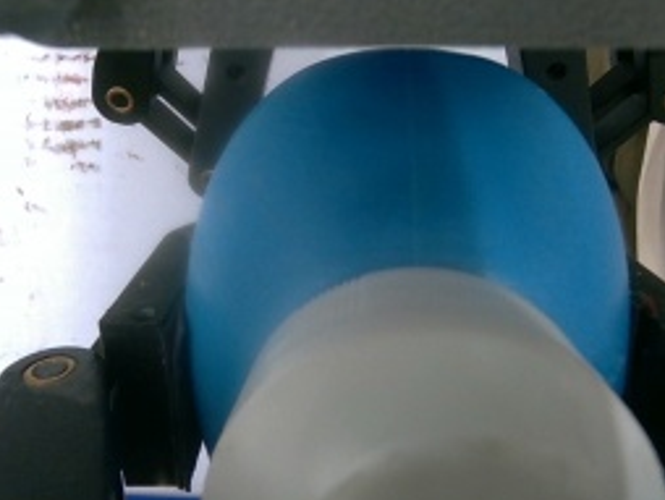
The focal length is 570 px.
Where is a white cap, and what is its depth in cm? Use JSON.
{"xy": [428, 422], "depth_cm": 4.8}
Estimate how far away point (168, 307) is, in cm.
8.3
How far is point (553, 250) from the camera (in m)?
0.075
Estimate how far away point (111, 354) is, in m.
0.079
